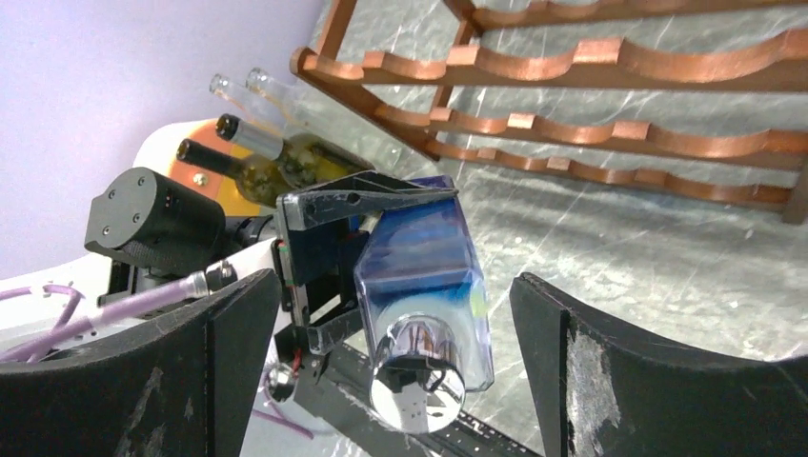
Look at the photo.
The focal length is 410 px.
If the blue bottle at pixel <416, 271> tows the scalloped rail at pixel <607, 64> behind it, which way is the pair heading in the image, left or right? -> left
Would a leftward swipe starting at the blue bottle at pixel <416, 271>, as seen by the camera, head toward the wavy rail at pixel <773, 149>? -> no
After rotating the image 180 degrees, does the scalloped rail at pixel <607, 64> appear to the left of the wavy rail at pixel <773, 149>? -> no
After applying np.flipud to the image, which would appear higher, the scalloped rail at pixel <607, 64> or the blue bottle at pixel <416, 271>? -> the blue bottle
